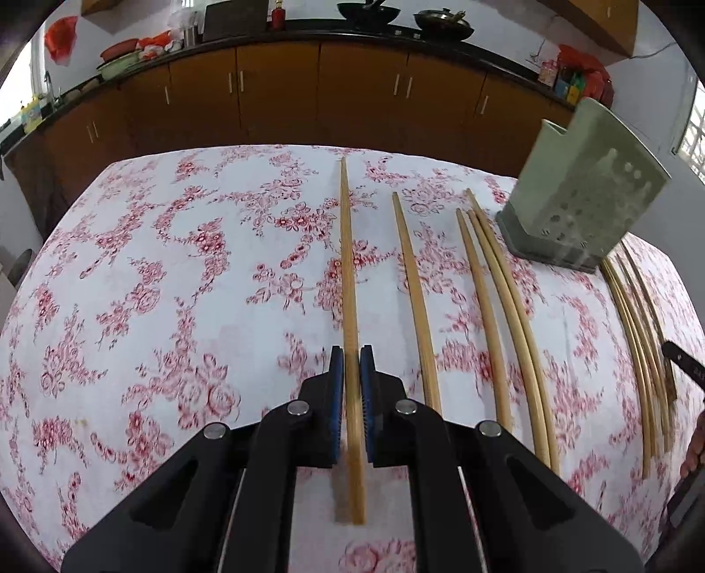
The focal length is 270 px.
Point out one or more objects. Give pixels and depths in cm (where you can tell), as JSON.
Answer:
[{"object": "chopstick", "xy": [348, 264], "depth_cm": 16.8}, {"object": "grey-green perforated utensil holder", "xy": [586, 193]}, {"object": "table", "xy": [176, 264], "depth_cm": 15.5}]

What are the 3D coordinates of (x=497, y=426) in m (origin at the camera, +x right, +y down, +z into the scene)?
(0.043, 0.041, 0.064)

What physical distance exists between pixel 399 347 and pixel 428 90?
1.289 m

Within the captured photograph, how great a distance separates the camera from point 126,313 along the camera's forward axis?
0.418 feet

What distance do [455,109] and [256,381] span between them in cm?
139.0

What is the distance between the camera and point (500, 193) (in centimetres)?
24.9

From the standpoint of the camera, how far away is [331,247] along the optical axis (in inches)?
6.91

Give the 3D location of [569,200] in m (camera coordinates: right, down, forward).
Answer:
(0.159, -0.063, 0.144)

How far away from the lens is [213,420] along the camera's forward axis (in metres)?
0.104

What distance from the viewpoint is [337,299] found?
153mm

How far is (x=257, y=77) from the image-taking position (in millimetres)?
908

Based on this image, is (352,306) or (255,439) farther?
(352,306)

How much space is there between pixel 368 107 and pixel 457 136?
0.472 meters

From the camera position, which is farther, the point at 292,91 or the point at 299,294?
the point at 292,91

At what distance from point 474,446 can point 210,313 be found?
140 millimetres

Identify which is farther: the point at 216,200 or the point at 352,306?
the point at 216,200

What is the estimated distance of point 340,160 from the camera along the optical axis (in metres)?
0.241

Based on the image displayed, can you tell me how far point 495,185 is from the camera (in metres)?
0.257
